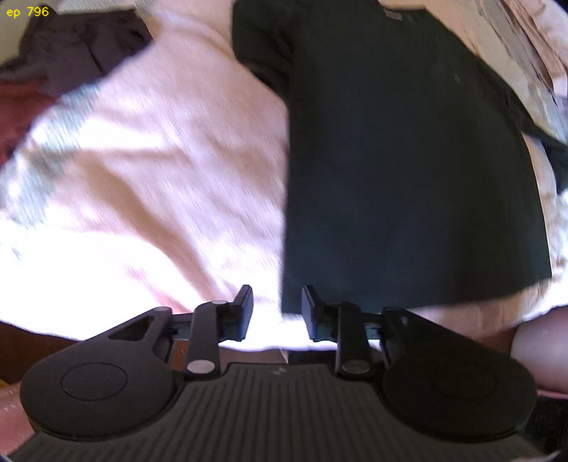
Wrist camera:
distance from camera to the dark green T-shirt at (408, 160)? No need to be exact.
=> around 29 centimetres
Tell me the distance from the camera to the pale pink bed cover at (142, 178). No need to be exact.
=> around 26 centimetres
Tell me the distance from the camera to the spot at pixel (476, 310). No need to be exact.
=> around 27 centimetres
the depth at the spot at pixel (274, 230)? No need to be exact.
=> around 26 centimetres
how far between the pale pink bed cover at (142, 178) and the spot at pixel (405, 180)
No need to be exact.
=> around 30 centimetres
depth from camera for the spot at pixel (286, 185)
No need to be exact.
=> around 27 centimetres
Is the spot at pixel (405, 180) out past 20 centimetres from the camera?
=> yes
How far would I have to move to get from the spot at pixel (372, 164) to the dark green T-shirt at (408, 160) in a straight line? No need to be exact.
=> around 5 centimetres
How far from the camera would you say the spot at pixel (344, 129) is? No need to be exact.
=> around 29 centimetres
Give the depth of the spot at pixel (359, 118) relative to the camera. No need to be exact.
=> around 30 centimetres
